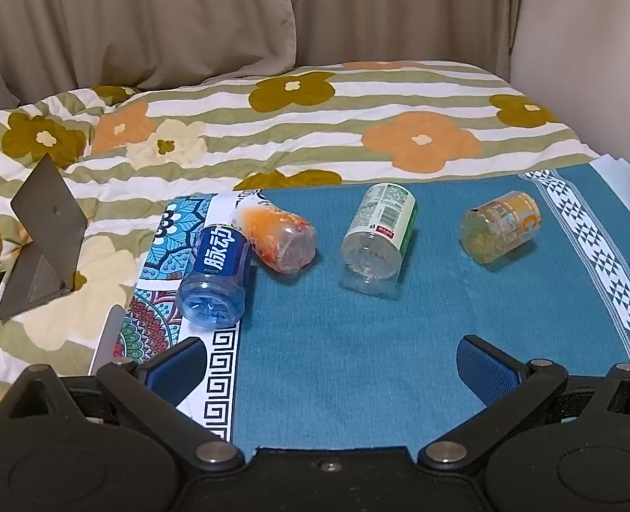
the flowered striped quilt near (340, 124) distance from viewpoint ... 38 inches
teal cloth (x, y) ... (340, 359)
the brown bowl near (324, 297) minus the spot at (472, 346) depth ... can't see any brown bowl
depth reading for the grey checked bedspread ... not in frame
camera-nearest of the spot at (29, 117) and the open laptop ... the open laptop
